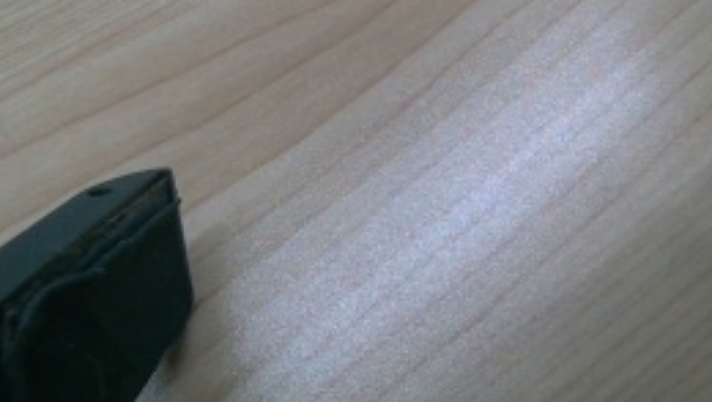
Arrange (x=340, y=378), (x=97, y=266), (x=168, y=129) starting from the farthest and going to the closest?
1. (x=168, y=129)
2. (x=340, y=378)
3. (x=97, y=266)

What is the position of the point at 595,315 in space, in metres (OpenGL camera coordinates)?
(0.039, -0.019, -0.093)

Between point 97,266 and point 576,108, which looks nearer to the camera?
point 97,266

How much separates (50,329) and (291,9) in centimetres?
8.1

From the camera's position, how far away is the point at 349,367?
9.4cm

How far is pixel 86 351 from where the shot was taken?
70 mm

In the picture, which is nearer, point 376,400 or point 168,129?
point 376,400

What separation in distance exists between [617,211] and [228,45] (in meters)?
0.081

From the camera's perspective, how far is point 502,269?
0.098 metres

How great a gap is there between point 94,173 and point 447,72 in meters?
0.067

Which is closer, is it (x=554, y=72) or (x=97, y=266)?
(x=97, y=266)

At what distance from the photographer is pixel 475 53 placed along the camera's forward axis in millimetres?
115

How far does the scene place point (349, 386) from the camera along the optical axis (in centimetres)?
9.3

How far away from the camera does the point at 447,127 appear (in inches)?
4.30

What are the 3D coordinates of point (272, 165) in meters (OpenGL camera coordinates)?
(-0.015, 0.006, -0.110)

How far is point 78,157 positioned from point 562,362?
9.2 centimetres

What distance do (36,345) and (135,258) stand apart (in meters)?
0.017

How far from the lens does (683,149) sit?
0.336ft

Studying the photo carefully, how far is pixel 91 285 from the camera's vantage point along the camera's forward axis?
0.071 metres

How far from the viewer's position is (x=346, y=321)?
97mm

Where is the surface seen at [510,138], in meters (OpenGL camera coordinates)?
(0.029, 0.012, -0.107)

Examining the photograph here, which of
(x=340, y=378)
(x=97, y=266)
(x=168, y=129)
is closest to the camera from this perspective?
(x=97, y=266)
